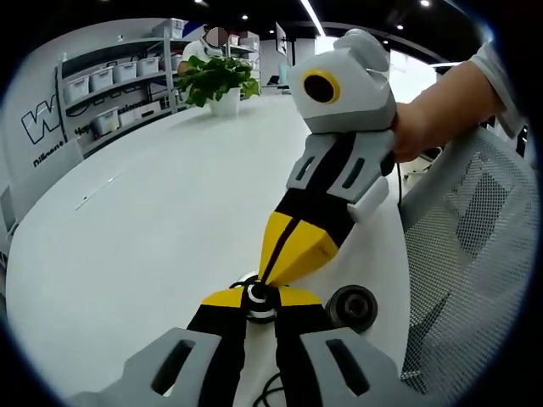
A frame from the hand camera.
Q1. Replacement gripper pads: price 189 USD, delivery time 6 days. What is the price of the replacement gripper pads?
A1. The replacement gripper pads cost 189 USD.

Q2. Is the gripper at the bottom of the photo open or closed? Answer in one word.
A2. Closed

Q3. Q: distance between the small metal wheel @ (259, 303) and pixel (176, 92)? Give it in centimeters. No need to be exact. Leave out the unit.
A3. 278

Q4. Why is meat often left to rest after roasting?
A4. Resting lets the juices settle back into the meat so that fewer run out when it is cut.

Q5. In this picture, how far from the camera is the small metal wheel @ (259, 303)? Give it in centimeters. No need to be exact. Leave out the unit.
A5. 12

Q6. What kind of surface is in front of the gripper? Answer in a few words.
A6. A smooth white tabletop

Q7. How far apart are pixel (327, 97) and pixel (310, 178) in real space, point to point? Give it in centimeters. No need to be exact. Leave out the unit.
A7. 6

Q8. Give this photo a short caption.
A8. Two grippers meeting over a white table

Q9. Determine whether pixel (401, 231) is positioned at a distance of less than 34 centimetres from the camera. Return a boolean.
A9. True

